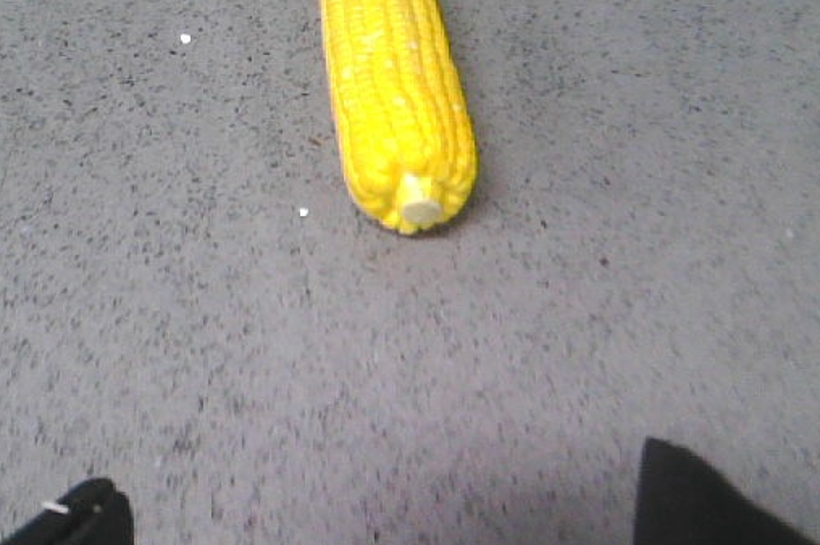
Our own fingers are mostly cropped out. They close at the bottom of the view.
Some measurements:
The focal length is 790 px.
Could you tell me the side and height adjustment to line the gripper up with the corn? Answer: right by 0.3cm / up by 4.6cm
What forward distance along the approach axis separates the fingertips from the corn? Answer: about 19.6cm
